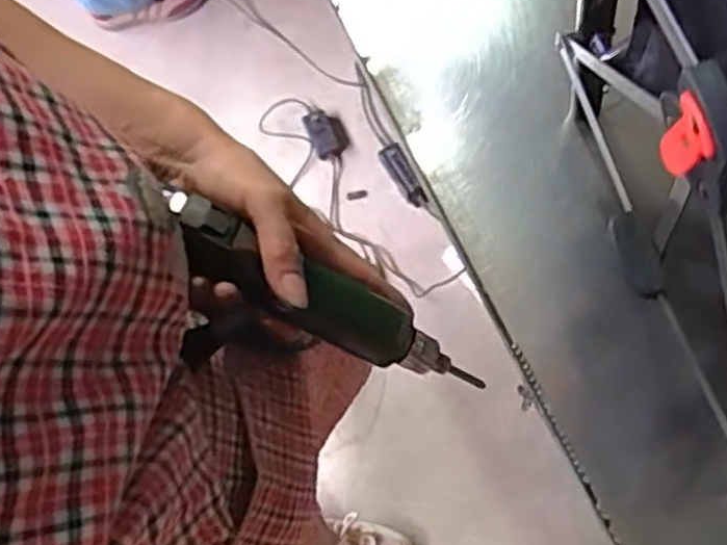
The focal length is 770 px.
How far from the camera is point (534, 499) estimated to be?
1.286 m

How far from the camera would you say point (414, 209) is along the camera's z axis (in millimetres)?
1477

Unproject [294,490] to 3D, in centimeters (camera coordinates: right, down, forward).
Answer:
(-4.1, 13.6, 49.3)

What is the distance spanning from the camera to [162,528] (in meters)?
0.300

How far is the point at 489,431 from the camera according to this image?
1.331 m

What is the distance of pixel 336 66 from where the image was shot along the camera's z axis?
1586 millimetres

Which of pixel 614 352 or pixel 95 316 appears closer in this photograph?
pixel 95 316

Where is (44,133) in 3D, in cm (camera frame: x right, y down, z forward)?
(-10.9, -4.8, 27.6)

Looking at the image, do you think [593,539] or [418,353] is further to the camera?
[593,539]

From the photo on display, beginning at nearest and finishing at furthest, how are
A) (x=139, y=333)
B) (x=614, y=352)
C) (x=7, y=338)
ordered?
(x=7, y=338) < (x=139, y=333) < (x=614, y=352)

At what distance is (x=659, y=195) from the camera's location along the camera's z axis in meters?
0.759

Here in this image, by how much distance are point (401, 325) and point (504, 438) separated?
2.960 feet

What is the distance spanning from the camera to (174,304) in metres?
0.316

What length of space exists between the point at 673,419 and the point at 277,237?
0.435 meters

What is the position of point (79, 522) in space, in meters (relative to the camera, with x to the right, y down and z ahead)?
(-0.088, 0.078, 0.255)

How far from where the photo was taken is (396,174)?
1.490 metres

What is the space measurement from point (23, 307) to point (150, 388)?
0.234ft

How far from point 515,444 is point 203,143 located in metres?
1.003

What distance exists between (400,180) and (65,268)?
125.5cm

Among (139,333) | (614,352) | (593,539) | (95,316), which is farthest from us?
(593,539)

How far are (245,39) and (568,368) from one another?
1.131m

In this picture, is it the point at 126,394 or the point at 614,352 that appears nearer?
the point at 126,394

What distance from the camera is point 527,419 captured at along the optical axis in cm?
131.4
